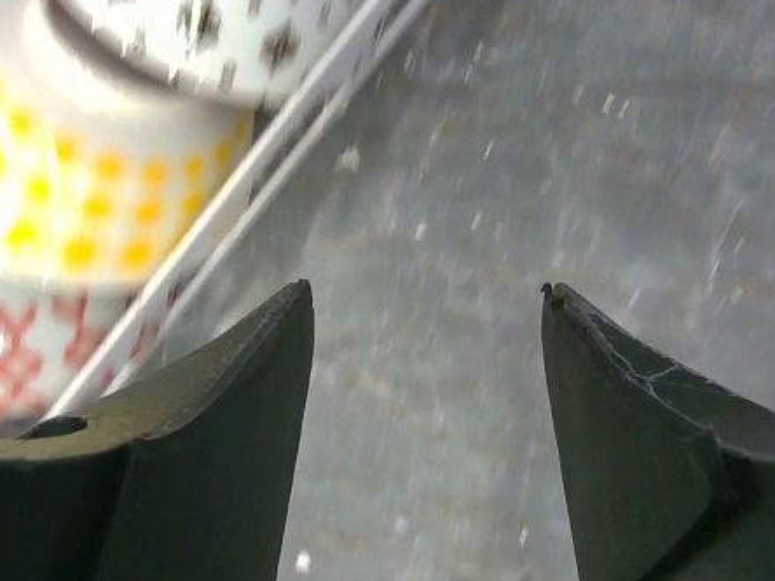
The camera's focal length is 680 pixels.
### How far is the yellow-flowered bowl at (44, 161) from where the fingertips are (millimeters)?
115 millimeters

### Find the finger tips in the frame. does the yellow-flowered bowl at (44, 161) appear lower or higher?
higher

